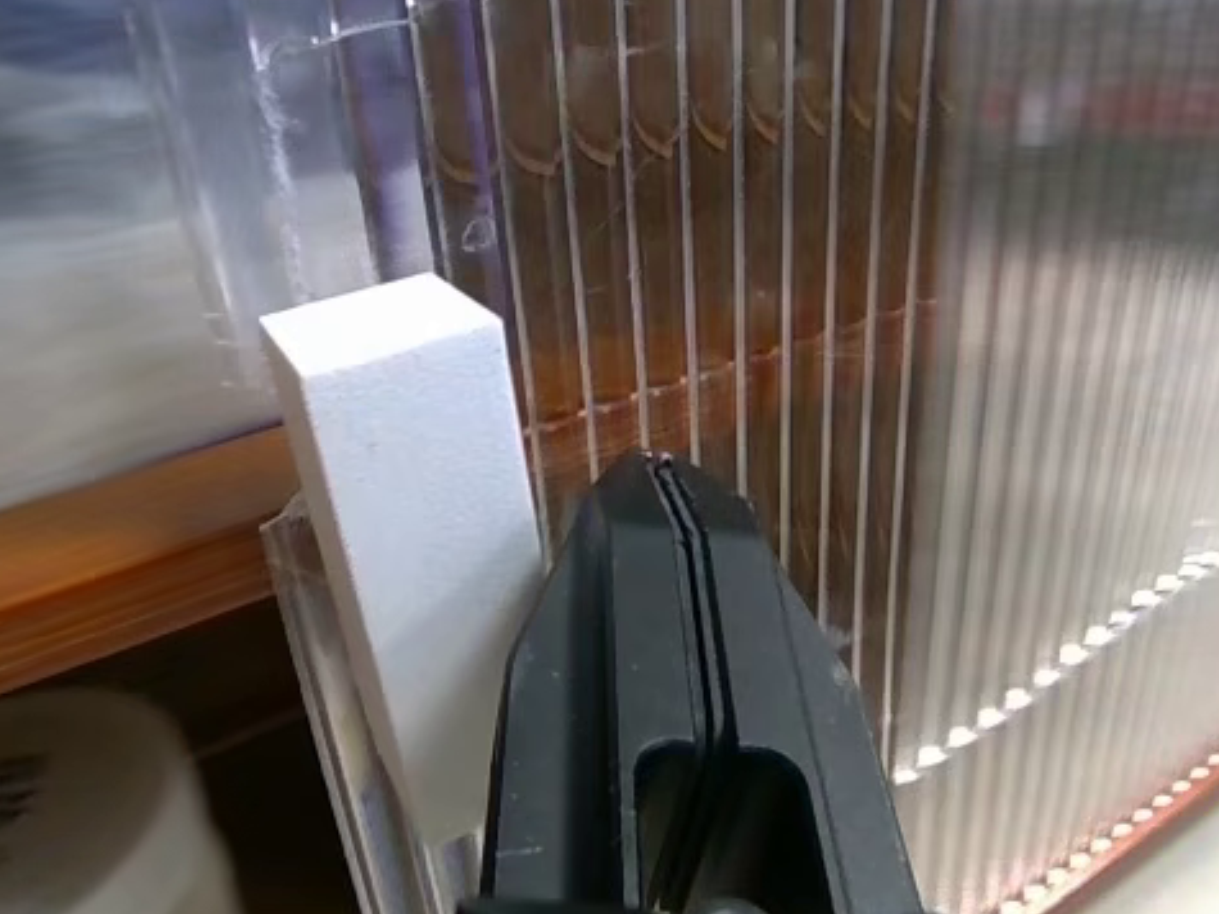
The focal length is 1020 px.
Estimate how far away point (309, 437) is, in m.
0.08
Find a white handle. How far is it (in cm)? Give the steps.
Position in the image: (396, 525)
Endpoints: (331, 584), (541, 537)
Apparent size = sqrt((541 - 331)^2 + (584 - 537)^2) = 215 px
Physical size: about 1.9 cm
Distance from the camera = focal length * physical size / apparent size = 1020 * 1.9 / 215 = 9.0 cm
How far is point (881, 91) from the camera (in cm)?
16.0
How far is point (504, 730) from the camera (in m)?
0.07
